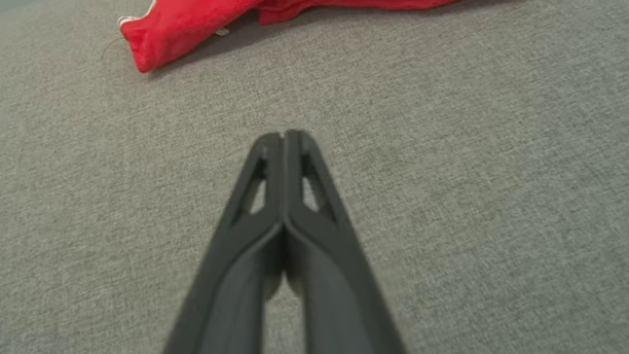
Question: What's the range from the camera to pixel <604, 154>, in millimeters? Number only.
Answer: 196

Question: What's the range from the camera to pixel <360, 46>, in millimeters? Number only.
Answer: 252

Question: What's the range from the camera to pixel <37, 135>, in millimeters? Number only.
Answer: 259

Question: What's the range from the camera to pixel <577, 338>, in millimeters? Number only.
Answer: 166

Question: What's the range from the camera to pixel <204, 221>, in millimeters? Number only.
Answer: 210

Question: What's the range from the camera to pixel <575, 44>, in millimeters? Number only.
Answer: 229

